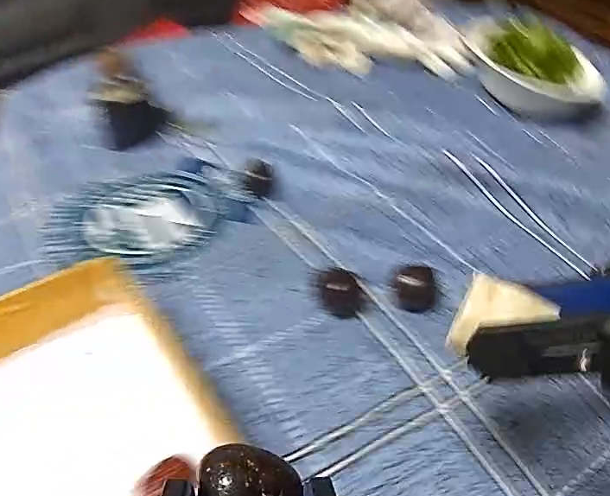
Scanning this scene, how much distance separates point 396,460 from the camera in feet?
0.734

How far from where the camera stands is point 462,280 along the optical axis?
31.7cm

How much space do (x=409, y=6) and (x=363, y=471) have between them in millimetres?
610

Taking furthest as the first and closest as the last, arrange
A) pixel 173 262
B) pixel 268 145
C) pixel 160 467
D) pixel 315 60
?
1. pixel 315 60
2. pixel 268 145
3. pixel 173 262
4. pixel 160 467

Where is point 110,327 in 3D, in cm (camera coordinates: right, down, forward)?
(-10.8, 4.2, 28.0)

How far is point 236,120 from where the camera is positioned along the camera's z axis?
1.582 ft

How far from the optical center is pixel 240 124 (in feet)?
1.560

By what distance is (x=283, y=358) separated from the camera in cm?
27.3

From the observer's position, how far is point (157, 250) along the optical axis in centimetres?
34.8

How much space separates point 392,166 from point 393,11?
0.323 meters

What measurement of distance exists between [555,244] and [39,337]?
13.27 inches

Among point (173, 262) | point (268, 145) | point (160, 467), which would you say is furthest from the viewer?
point (268, 145)

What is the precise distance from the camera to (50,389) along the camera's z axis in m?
0.246

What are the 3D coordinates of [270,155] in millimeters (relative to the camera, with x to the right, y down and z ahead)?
(-27, -75, 430)

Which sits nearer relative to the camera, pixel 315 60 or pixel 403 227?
pixel 403 227

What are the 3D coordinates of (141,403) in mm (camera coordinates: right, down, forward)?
(-79, 74, 240)

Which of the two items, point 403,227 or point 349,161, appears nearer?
point 403,227

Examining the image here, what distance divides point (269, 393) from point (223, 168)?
22.0cm

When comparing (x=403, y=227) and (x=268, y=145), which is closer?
(x=403, y=227)

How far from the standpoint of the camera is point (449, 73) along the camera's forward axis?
0.582m

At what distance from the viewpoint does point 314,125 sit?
0.469m

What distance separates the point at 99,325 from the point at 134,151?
0.226m

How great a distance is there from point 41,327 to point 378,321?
18.9cm
